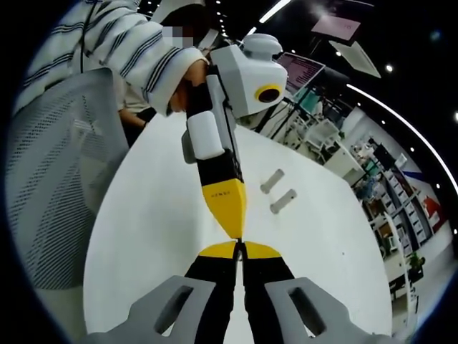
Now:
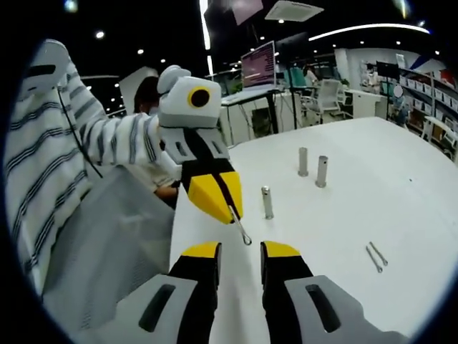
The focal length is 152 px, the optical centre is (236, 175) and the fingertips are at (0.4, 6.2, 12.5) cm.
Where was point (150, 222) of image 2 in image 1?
[97, 139]
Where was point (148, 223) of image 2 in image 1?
[94, 138]
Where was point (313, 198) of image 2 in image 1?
[262, 217]
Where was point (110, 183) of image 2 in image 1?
[86, 84]
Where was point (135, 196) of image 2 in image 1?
[102, 108]
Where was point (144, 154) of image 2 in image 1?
[144, 75]
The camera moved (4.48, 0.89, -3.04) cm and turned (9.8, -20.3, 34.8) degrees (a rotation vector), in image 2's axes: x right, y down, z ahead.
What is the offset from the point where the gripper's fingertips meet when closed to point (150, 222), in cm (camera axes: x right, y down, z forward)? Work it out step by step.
Match in image 1: (97, 139)
Lens distortion: too large to triangulate
Estimated depth ≈ 26.2 cm
Right of the camera ≈ -17.4 cm
Down from the camera ≈ 9.6 cm
Offset = (right, down, depth) - fingertips = (-17.4, 9.6, 26.2) - (0.4, 6.2, 12.5) = (-17.8, 3.4, 13.7) cm
Would closing now pinch that exact spot? no
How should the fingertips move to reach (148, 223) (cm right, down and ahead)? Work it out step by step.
Match in image 1: (94, 138)
Lens distortion: too large to triangulate
Estimated depth ≈ 25.7 cm
Right of the camera ≈ -17.6 cm
Down from the camera ≈ 9.6 cm
Offset = (right, down, depth) - fingertips = (-17.6, 9.6, 25.7) - (0.4, 6.2, 12.5) = (-18.0, 3.4, 13.2) cm
Would closing now pinch that exact spot? no
